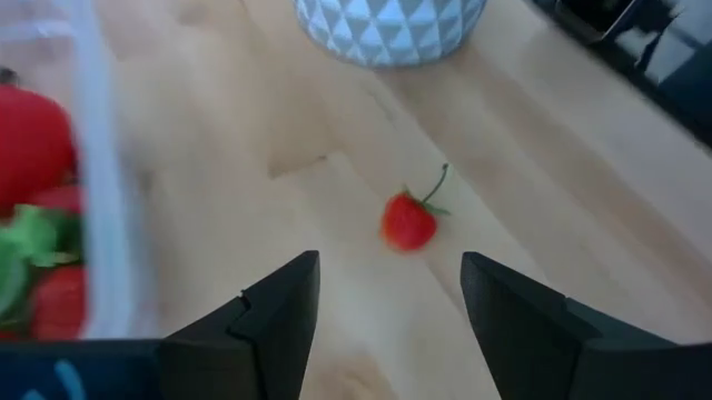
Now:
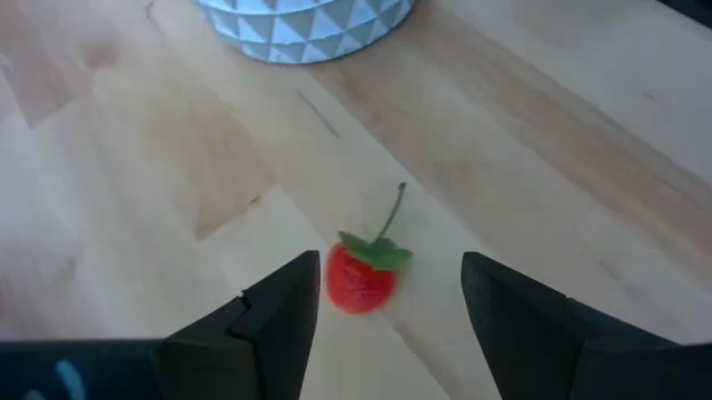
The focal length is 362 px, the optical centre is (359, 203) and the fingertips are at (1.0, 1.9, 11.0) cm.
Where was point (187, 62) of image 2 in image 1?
[270, 41]
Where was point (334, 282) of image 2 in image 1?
[391, 224]
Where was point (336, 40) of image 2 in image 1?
[405, 52]
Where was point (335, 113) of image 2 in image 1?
[393, 108]
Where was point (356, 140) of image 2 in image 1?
[409, 130]
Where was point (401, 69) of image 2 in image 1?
[446, 87]
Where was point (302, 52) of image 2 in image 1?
[375, 55]
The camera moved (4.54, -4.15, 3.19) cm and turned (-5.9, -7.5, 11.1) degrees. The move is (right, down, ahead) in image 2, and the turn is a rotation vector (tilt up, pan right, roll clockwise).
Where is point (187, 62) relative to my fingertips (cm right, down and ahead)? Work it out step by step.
Match in image 1: (270, 41)
Lens distortion: small
Without the rotation = (270, 41) rotated by (5.9, 7.5, -11.1) degrees = (282, 16)
Shift in x = 282 - 187 = 95 px
Pixels from centre = 282 - 359 = -77 px
Depth = (focal length * move right - pixels from centre * move ahead) / shift = (362 * 4.54 - (-77) * 3.19) / 95 = (1643.48 - (-245.63)) / 95 = 1889.11 / 95 = 19.9 cm
Right of the camera = (x - centre x) * depth / focal length = (187 - 359) * 19.9 / 362 = -9.5 cm
Down from the camera = (y - centre y) * depth / focal length = (62 - 203) * 19.9 / 362 = -7.8 cm
Offset = (right, down, depth) - fingertips = (-9.5, -7.8, 19.9) - (1.0, 1.9, 11.0) = (-10.5, -9.7, 8.9) cm
Is that point where the fingertips would close? no
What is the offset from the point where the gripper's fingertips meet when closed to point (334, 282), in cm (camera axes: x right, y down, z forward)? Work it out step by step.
Match in image 1: (391, 224)
Lens distortion: small
Without the rotation = (391, 224) rotated by (5.9, 7.5, -11.1) degrees = (439, 176)
Shift in y = 176 - 282 = -106 px
Pixels from centre = 176 - 203 = -27 px
Depth = (focal length * move down - pixels from centre * move ahead) / shift = (362 * (-4.15) - (-27) * 3.19) / (-106) = (-1502.3 - (-86.13)) / (-106) = -1416.17 / (-106) = 13.4 cm
Right of the camera = (x - centre x) * depth / focal length = (334 - 359) * 13.4 / 362 = -0.9 cm
Down from the camera = (y - centre y) * depth / focal length = (282 - 203) * 13.4 / 362 = 2.9 cm
Offset = (right, down, depth) - fingertips = (-0.9, 2.9, 13.4) - (1.0, 1.9, 11.0) = (-1.9, 1.0, 2.4) cm
Is that point where the fingertips would close? no
